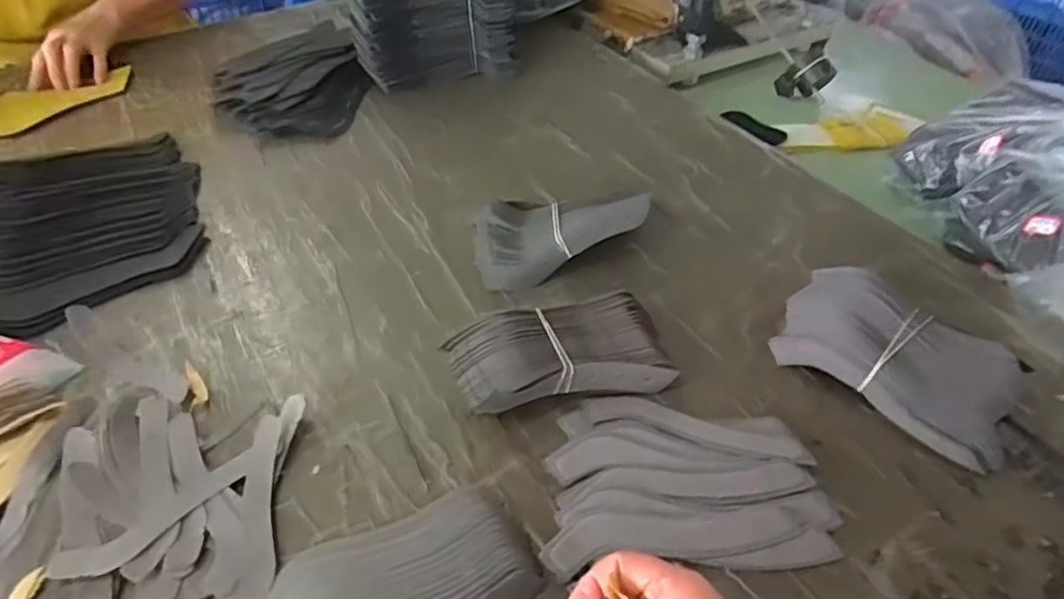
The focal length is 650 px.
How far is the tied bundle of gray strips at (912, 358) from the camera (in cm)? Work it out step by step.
Edge pixels: (789, 297), (1004, 417)
True span ≈ 20.1 cm
Span in the image = √((1004 - 789)² + (417 - 297)²) = 246 px
Distance = focal length × true span / span in the image = 650 × 20.1 / 246 = 53.1 cm
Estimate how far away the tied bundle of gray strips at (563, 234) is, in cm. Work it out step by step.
Edge pixels: (474, 223), (648, 214)
True span ≈ 17.1 cm
Span in the image = √((648 - 474)² + (223 - 214)²) = 174 px
Distance = focal length × true span / span in the image = 650 × 17.1 / 174 = 63.9 cm
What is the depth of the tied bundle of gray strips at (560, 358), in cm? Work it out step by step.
Edge pixels: (452, 372), (656, 339)
True span ≈ 17.1 cm
Span in the image = √((656 - 452)² + (372 - 339)²) = 207 px
Distance = focal length × true span / span in the image = 650 × 17.1 / 207 = 53.7 cm
